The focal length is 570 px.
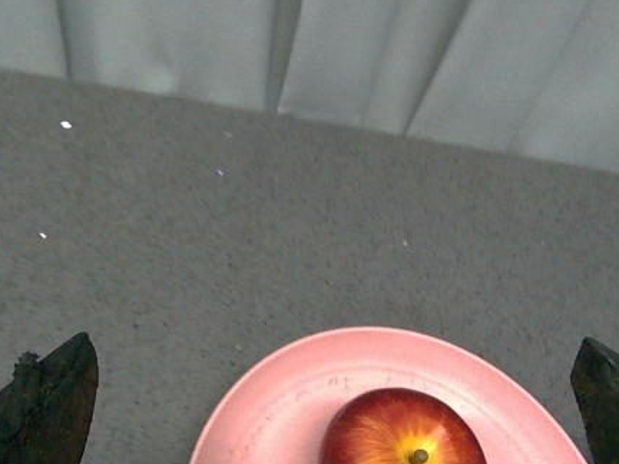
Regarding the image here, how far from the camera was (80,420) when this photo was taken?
0.088 meters

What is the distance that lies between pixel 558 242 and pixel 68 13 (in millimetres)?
469

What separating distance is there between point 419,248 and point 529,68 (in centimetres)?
18.8

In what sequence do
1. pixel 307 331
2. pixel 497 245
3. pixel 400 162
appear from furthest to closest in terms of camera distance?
pixel 400 162, pixel 497 245, pixel 307 331

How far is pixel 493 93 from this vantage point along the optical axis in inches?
20.54

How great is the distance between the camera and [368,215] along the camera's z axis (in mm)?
473

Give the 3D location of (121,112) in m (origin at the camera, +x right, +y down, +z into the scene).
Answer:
(-0.169, -0.107, 0.507)

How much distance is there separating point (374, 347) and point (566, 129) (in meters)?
0.332

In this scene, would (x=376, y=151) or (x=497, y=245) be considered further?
(x=376, y=151)

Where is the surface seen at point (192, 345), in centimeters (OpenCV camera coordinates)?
(-7.4, 7.2, 35.8)

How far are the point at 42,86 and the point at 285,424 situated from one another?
15.19 inches

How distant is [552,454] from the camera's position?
12.91 inches

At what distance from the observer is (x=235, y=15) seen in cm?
48.0

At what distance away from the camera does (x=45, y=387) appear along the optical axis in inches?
3.12

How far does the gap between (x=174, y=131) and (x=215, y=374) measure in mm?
244

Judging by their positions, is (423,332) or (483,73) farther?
(483,73)

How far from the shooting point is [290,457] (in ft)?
1.019

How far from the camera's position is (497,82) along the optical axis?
20.16 inches

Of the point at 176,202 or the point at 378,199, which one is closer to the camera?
the point at 176,202

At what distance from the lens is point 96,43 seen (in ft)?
1.689

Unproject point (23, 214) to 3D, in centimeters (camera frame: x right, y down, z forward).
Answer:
(-20.9, -1.3, 40.7)

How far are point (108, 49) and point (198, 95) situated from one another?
9.0 centimetres

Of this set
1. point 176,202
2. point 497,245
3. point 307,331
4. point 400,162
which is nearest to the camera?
point 307,331
